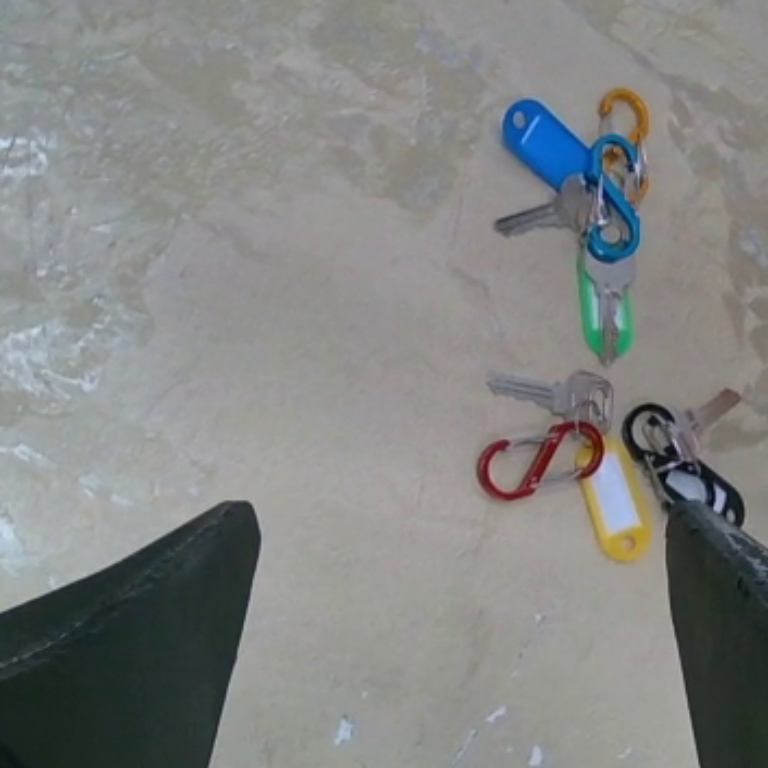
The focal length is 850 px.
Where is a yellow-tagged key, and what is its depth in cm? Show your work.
Pixel: (612, 503)
Opposite edges: (603, 460), (636, 559)
Span in the image = √((636 − 603)² + (559 − 460)²) = 104 px
Real span ≈ 4.0 cm
Depth = focal length × real span ÷ span in the image = 850 × 4.0 ÷ 104 = 32.7 cm
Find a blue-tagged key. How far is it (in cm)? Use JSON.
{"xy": [544, 138], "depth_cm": 33.1}
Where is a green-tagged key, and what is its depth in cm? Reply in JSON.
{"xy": [601, 307], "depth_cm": 34.0}
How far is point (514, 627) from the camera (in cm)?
30.3
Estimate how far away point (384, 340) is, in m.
0.300
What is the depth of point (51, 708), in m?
0.079
